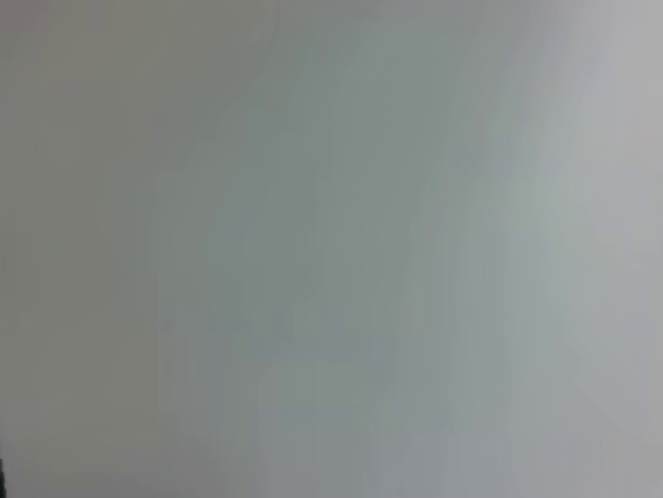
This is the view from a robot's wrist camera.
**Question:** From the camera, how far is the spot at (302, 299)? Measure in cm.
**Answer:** about 36.7 centimetres

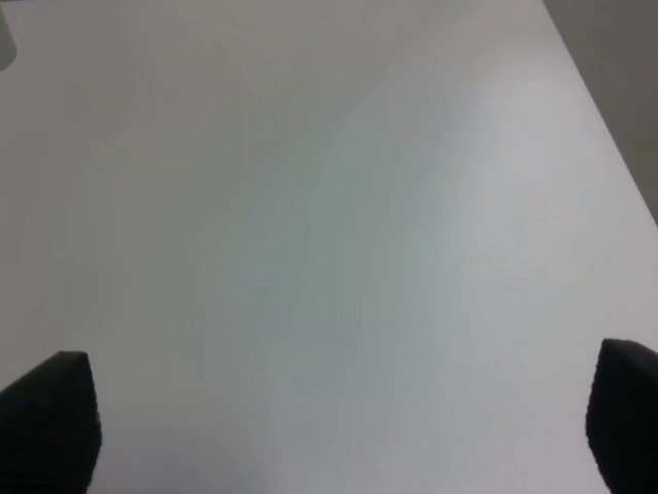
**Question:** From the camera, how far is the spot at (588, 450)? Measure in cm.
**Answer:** about 31.3 centimetres

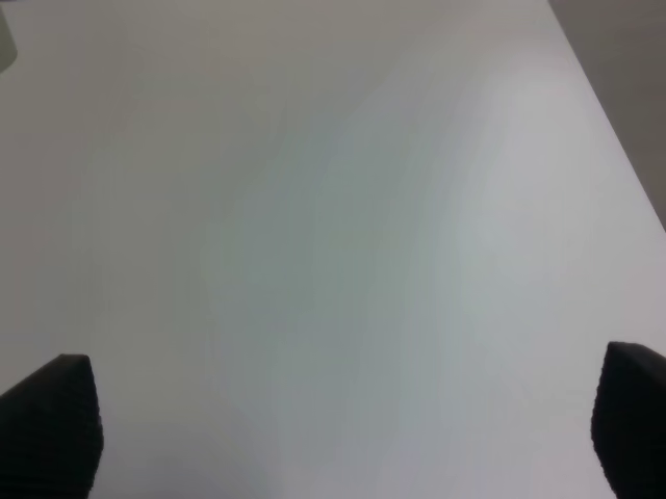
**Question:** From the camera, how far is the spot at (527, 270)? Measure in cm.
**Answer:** about 38.4 centimetres

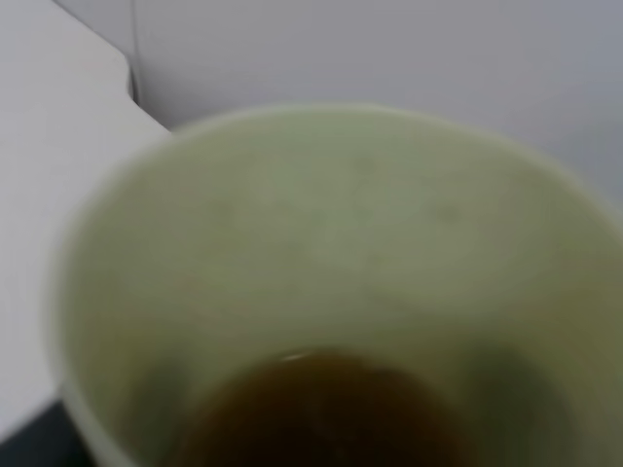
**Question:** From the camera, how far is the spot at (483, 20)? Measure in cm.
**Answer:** about 26.3 centimetres

